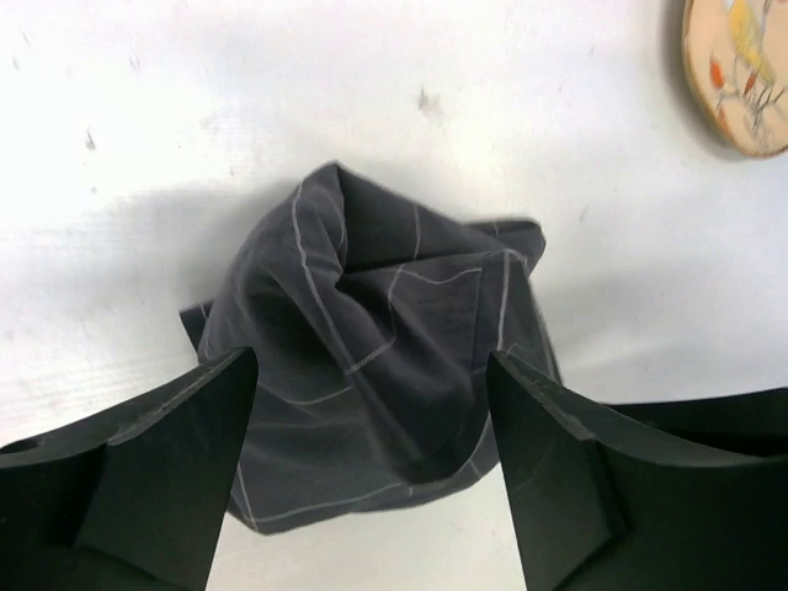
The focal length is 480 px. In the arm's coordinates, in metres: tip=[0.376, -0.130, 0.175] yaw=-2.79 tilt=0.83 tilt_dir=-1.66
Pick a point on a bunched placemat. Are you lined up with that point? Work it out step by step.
Bunched placemat: pixel (371, 357)
Where the gripper would land if lowered vertically: (329, 332)
Offset right in the image: about 0.016 m
Offset up in the image: about -0.011 m
Image right, in the arm's axes = (cos(yaw), sin(yaw)) = (cos(-2.79), sin(-2.79)) = (-0.939, -0.344)
Image up, in the arm's axes = (-sin(yaw), cos(yaw)) = (0.344, -0.939)
Move = offset right * image right + offset up * image up = 0.016 * (-0.939, -0.344) + (-0.011) * (0.344, -0.939) = (-0.019, 0.005) m
New position = tip + move = (0.376, -0.130) + (-0.019, 0.005) = (0.357, -0.125) m
Length of the move = sqrt((-0.019)^2 + 0.005^2) = 0.01965 m
Lined up (within 0.02 m)? 0.01965 < 0.02, so yes
